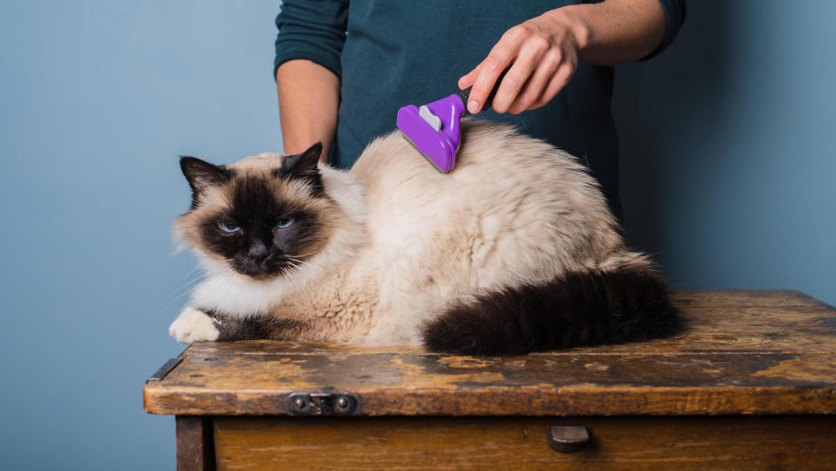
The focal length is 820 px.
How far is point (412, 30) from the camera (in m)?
0.834
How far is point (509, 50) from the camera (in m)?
0.627
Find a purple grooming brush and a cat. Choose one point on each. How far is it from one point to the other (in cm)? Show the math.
Purple grooming brush: pixel (439, 126), depth ~ 66.0 cm
Cat: pixel (416, 249), depth ~ 65.5 cm
Difference in the image plane ~ 10.0 cm
Depth difference = 66.0 - 65.5 = 0.5 cm
Total distance = sqrt(difference in the image plane**2 + depth difference**2) = sqrt(10.0**2 + 0.5**2) = 10.0 cm
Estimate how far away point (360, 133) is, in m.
0.878
